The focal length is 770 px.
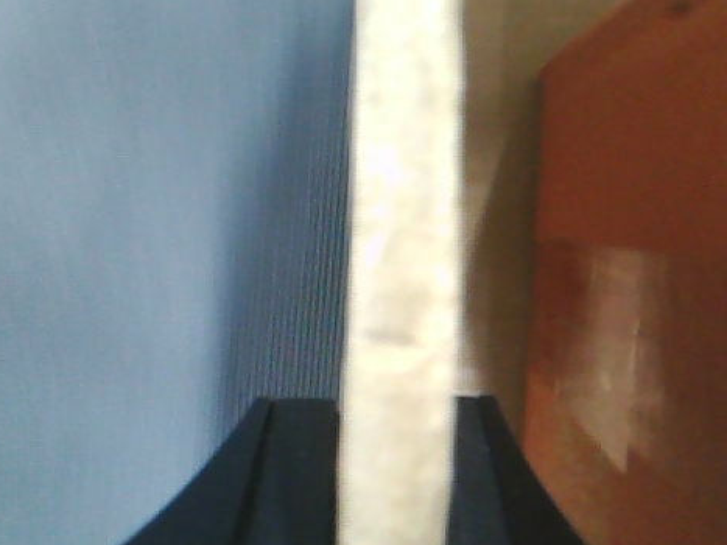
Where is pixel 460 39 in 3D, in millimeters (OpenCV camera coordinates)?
(30, -72, 234)

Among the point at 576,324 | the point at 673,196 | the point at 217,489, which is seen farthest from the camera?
the point at 576,324

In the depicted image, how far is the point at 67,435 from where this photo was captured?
0.847 ft

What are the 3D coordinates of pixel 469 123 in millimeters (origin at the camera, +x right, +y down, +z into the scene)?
(33, -47, 238)

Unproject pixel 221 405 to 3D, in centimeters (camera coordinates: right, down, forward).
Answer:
(-4.8, 4.5, 26.1)

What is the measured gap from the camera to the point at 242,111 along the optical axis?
25.9 cm

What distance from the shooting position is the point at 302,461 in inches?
3.69

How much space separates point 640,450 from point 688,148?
0.196ft

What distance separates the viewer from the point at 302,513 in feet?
0.278

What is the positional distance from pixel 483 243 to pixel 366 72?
0.562 feet

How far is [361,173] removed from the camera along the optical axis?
7.4 centimetres

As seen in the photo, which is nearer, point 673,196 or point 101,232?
point 673,196

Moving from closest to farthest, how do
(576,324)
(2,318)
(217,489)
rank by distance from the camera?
(217,489)
(576,324)
(2,318)

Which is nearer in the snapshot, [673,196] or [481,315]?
[673,196]

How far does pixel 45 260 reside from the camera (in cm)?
25.7

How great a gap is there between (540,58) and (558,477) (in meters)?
0.122

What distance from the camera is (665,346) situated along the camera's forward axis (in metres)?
0.138

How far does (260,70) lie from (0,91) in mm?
87

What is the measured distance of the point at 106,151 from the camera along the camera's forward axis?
0.258 meters

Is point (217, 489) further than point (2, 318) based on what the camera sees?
No

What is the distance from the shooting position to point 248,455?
9.4cm

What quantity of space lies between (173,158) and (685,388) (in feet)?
0.602

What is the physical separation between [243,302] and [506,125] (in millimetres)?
104
